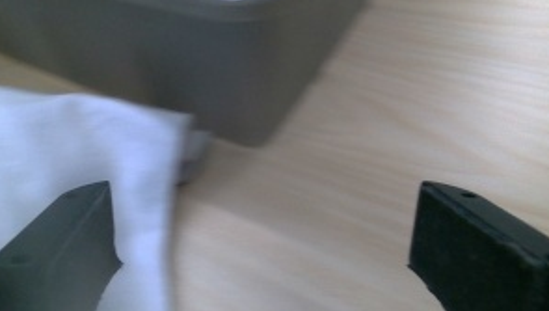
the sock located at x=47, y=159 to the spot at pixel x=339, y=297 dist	11.7 cm
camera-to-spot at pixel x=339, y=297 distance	14.2 cm
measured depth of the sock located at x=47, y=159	14.2 cm
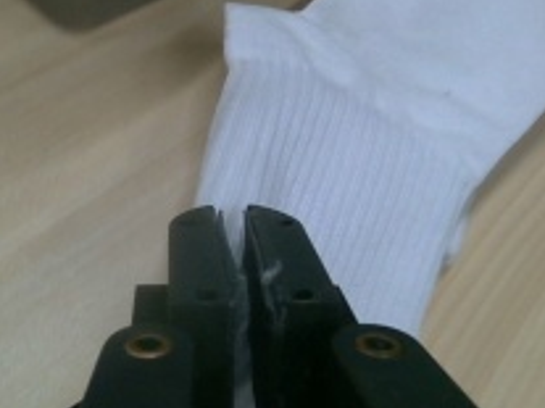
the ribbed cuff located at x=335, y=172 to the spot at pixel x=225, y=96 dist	3.7 cm
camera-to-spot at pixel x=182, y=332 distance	7.2 cm
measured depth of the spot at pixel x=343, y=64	18.3 cm
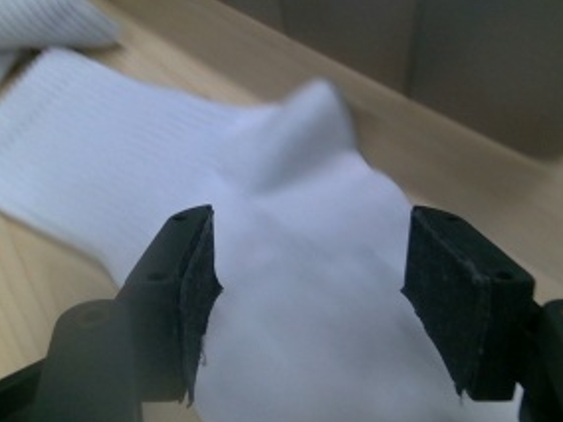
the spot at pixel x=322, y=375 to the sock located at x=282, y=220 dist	4.6 cm
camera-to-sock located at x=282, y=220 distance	13.4 cm
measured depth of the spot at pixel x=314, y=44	17.1 cm
